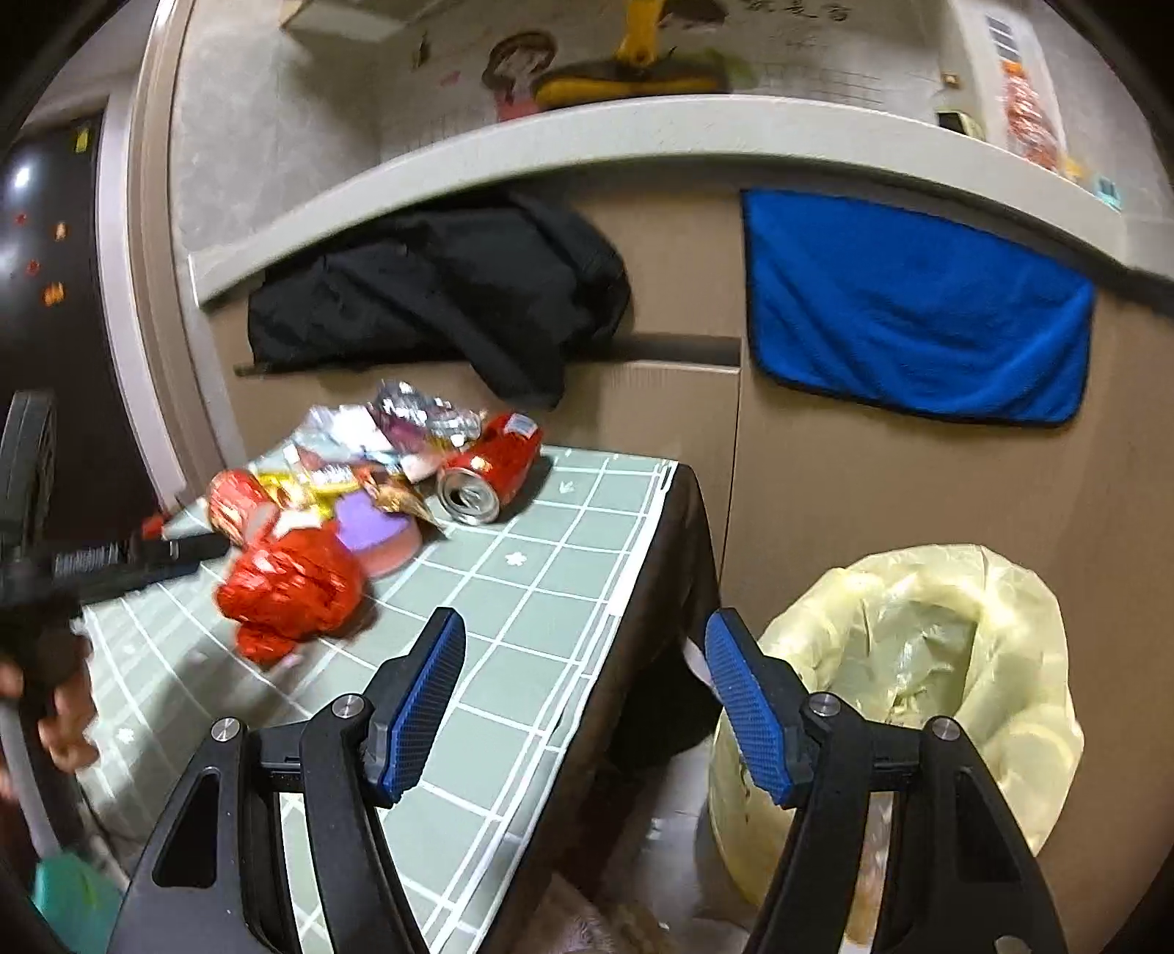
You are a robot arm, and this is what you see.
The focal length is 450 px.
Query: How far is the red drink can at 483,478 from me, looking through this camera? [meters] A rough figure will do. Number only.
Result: 0.34
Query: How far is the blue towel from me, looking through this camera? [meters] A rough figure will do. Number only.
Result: 0.27
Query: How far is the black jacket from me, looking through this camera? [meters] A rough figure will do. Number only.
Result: 0.36
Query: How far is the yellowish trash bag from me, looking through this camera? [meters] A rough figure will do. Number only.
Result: 0.25
